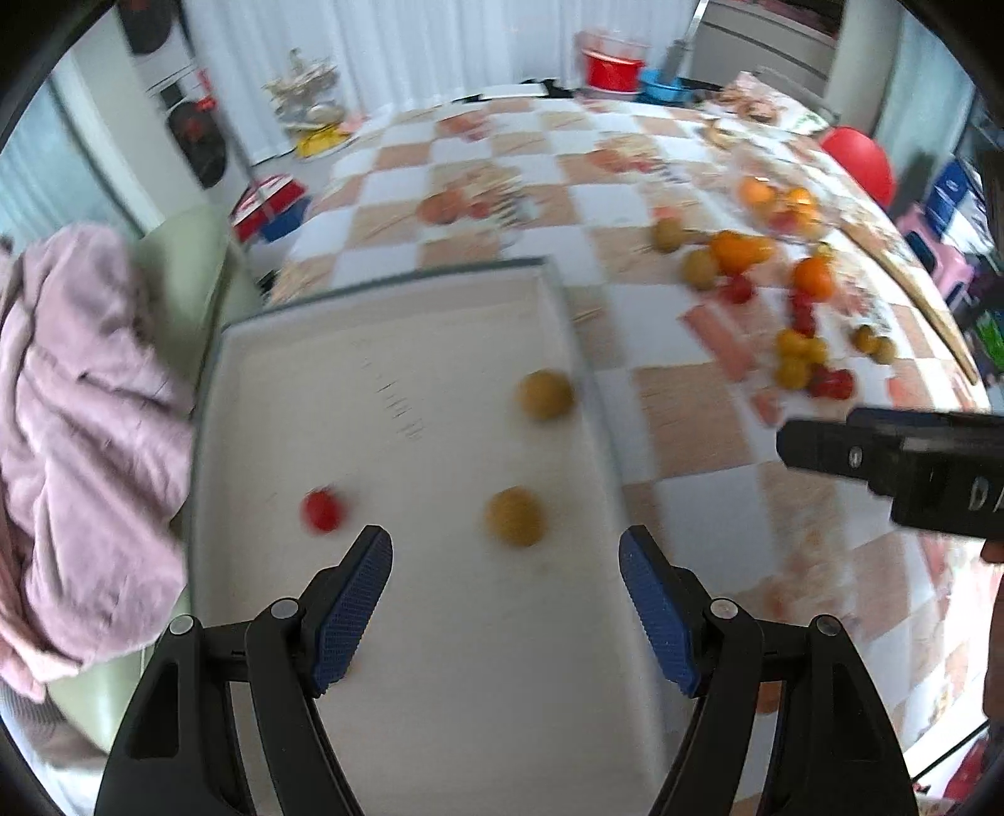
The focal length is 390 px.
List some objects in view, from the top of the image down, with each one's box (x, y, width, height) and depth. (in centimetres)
- orange fruit: [737, 176, 39, 32], 24.5 cm
- brown round fruit: [652, 218, 36, 36], 23.1 cm
- yellow fruit: [681, 247, 38, 44], 21.8 cm
- orange fruit: [793, 256, 42, 46], 20.2 cm
- white tray: [191, 261, 477, 555], 15.0 cm
- small red fruit: [722, 275, 34, 29], 21.5 cm
- yellow fruit: [776, 328, 32, 30], 19.4 cm
- yellow fruit: [803, 337, 25, 28], 19.0 cm
- yellow fruit: [774, 357, 37, 33], 18.7 cm
- brown round fruit: [518, 370, 57, 52], 17.9 cm
- brown round fruit: [484, 486, 63, 61], 15.7 cm
- small red fruit: [301, 488, 43, 46], 16.2 cm

